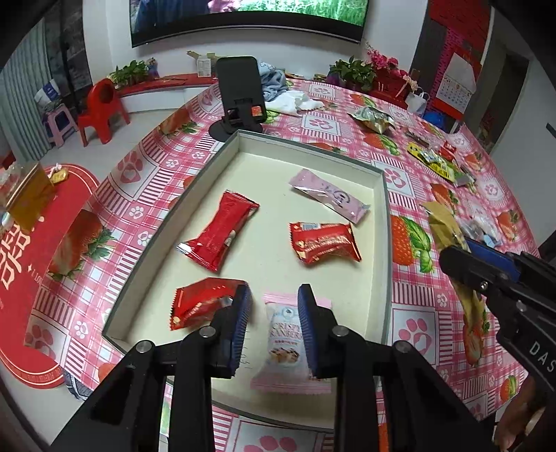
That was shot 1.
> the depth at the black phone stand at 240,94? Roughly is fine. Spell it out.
twenty-six centimetres
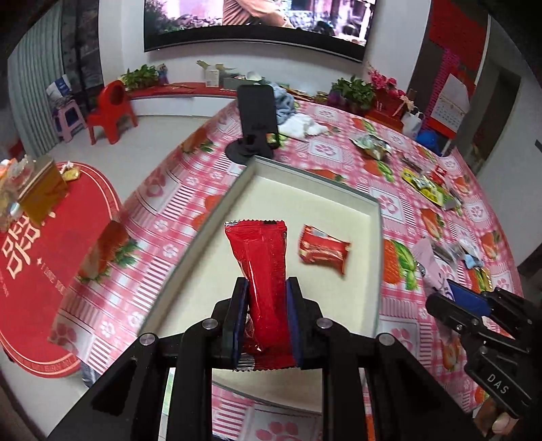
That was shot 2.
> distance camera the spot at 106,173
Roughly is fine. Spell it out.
one hundred twelve centimetres
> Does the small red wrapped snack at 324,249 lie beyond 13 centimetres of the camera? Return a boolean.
true
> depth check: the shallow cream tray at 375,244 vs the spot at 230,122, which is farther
the spot at 230,122
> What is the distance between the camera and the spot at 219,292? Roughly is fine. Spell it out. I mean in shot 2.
twenty-one centimetres
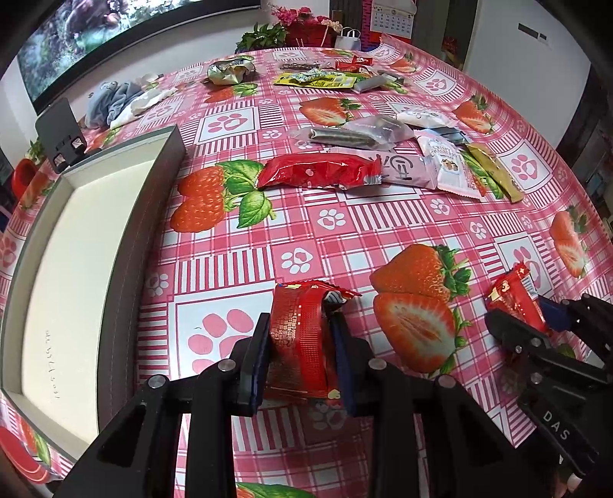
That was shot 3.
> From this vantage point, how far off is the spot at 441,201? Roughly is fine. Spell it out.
seventeen centimetres
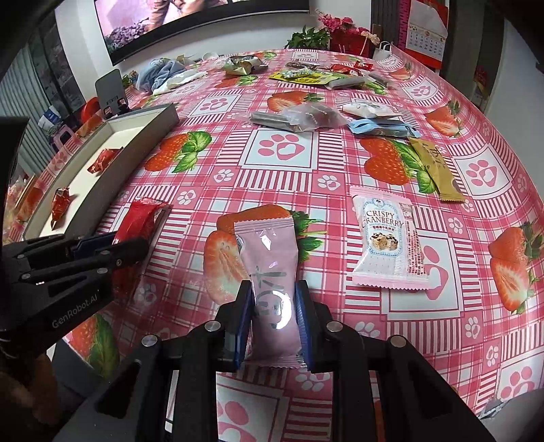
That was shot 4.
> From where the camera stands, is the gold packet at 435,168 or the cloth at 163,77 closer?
the gold packet
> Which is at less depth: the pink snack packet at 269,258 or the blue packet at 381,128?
the pink snack packet
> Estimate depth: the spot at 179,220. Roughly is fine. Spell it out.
seventeen centimetres
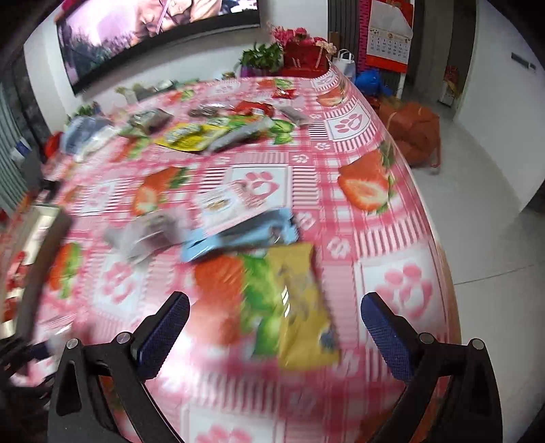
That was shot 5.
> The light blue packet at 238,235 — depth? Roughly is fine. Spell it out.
seventeen centimetres
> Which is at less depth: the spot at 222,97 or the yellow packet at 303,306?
the yellow packet at 303,306
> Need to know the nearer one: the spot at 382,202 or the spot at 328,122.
the spot at 382,202
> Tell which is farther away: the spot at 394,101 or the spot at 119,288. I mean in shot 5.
the spot at 394,101
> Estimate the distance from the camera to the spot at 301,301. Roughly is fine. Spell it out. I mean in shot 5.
thirteen centimetres
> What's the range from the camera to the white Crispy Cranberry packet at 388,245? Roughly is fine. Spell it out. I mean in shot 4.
twelve centimetres
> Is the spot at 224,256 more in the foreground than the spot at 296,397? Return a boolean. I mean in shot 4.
false
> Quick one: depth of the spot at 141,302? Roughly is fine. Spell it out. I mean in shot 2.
nineteen centimetres
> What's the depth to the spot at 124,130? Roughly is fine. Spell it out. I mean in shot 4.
thirty centimetres
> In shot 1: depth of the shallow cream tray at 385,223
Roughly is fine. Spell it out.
twenty-one centimetres
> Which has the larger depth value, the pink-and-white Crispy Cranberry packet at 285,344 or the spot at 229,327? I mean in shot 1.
the pink-and-white Crispy Cranberry packet at 285,344
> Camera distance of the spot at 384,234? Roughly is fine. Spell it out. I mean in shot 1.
twenty centimetres
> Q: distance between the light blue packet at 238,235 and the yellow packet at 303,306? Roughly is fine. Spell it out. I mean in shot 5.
eight centimetres
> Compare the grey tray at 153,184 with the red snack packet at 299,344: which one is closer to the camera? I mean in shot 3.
the red snack packet
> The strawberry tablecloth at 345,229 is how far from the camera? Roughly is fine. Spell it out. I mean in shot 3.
sixteen centimetres
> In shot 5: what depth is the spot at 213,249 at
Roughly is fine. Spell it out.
eighteen centimetres
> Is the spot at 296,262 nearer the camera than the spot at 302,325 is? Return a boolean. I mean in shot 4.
false
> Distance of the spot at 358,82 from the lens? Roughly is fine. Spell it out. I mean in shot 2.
one hundred nine centimetres
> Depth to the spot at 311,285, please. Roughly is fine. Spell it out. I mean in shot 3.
eleven centimetres
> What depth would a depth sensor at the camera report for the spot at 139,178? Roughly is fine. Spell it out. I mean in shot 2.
one hundred eleven centimetres
